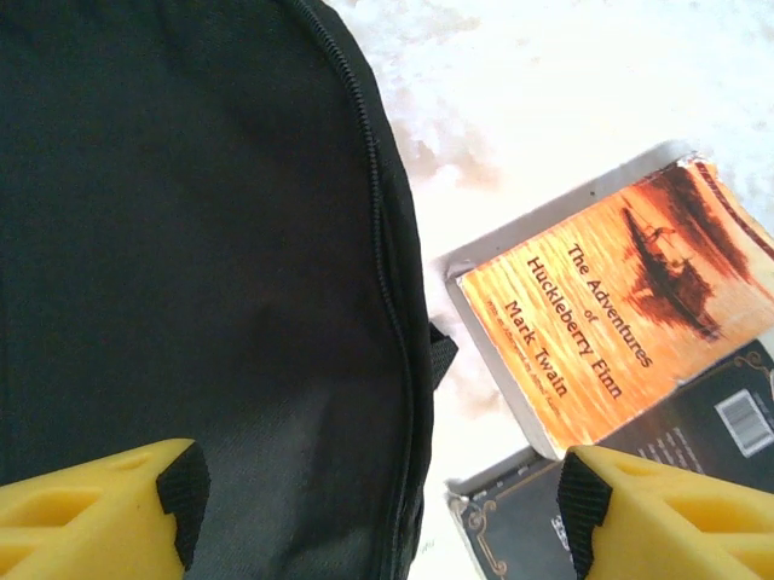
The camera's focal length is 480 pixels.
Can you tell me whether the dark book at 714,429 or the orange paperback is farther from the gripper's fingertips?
The dark book.
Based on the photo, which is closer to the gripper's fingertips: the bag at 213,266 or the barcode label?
The bag.
